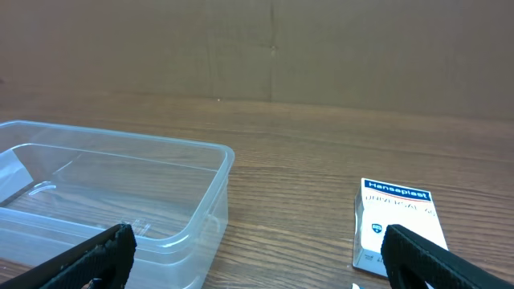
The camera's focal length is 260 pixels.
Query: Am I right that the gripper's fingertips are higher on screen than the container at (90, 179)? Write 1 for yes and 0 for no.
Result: 0.
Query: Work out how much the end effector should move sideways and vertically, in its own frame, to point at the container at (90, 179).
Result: 231 mm left, 124 mm down.
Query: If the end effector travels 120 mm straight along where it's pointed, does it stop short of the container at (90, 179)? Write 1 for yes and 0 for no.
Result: 1
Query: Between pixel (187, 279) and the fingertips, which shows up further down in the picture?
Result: Pixel (187, 279).
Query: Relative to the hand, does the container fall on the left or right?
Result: Left.
